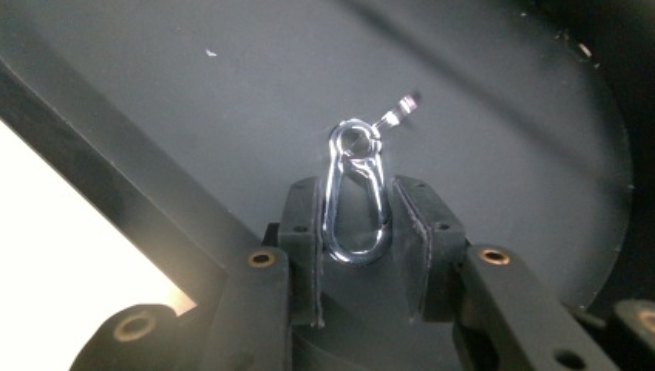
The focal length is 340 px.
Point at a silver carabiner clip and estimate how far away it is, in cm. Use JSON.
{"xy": [360, 161], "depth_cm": 10.1}
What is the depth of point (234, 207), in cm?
12.3
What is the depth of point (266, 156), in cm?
12.4
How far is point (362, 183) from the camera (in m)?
0.100
